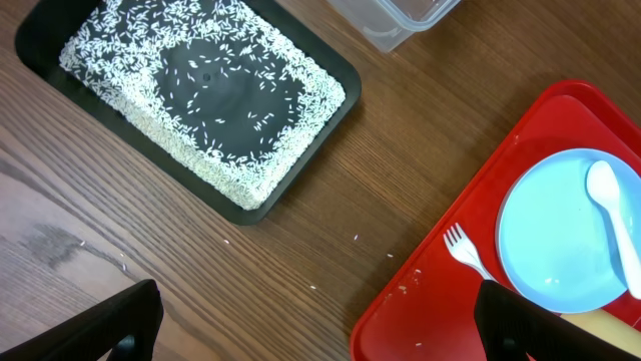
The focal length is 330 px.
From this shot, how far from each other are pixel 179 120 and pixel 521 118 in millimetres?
373

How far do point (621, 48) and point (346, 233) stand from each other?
38.2 cm

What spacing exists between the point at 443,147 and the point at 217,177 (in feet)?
0.808

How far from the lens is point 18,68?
1.041ft

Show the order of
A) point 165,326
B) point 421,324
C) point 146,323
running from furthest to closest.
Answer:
point 421,324 > point 165,326 > point 146,323

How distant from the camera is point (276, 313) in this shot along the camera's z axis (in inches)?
14.06

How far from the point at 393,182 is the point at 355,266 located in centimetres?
10.2

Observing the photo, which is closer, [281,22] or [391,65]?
[281,22]

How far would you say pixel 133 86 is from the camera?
32.5 cm

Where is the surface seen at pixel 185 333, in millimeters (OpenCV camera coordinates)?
(-146, 164, 350)

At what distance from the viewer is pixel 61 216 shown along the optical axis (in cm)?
33.0

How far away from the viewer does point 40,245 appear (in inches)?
12.99

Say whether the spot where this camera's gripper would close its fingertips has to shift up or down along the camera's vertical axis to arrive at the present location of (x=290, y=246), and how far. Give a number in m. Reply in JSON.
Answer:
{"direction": "down", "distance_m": 0.036}

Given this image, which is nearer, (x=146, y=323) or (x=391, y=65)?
(x=146, y=323)

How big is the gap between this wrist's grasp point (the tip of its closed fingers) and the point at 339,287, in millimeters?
280

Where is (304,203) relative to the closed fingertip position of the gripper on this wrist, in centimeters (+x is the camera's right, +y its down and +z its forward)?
(-1.6, -1.0, 25.6)

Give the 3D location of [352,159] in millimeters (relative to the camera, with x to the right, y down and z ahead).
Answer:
(34, -23, 353)

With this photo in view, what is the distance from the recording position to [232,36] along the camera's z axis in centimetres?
33.0

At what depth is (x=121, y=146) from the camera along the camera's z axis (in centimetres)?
33.1

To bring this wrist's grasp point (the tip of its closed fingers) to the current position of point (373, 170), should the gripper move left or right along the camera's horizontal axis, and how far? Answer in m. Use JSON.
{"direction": "right", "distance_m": 0.058}

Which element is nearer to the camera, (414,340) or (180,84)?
(180,84)

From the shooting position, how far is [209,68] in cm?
33.0

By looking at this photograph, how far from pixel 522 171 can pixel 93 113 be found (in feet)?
1.487

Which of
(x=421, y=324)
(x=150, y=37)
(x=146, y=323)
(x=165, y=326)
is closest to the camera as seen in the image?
(x=146, y=323)

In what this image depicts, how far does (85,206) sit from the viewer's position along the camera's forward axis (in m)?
0.331

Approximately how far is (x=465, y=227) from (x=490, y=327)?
303 millimetres

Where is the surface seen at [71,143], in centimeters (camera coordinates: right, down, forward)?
(-25.3, -3.8, 32.6)
